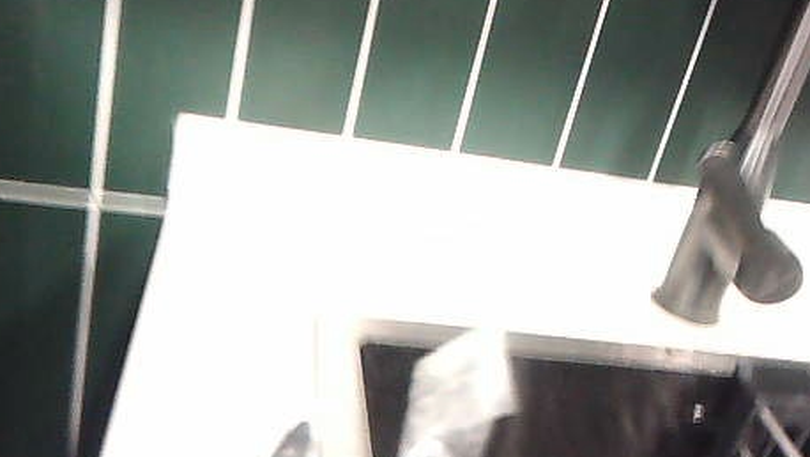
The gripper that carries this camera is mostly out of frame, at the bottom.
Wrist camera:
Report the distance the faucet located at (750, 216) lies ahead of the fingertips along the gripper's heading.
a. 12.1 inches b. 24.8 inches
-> a. 12.1 inches
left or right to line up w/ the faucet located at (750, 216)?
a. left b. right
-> b. right
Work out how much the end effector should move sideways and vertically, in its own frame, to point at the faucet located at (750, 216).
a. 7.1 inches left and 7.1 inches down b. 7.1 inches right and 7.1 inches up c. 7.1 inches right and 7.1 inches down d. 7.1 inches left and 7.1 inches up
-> c. 7.1 inches right and 7.1 inches down
